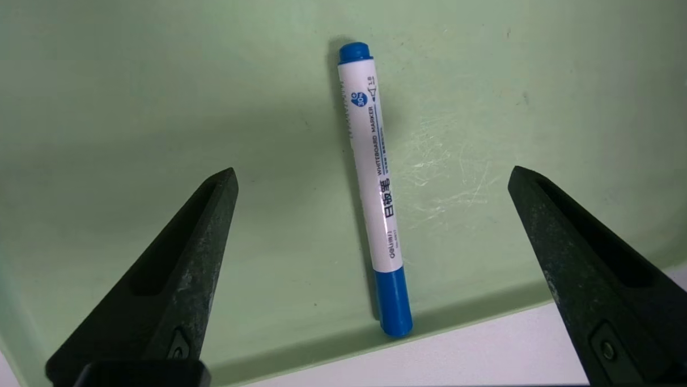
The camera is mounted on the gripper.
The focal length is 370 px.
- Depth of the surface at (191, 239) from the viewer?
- 8.7 centimeters.
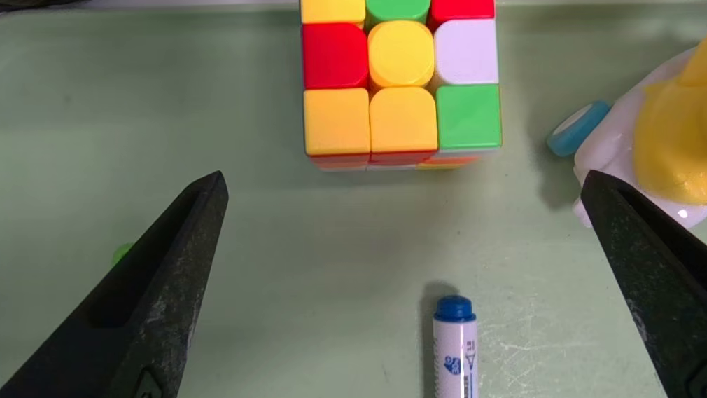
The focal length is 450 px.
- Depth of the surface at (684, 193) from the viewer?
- 13.4 centimeters.
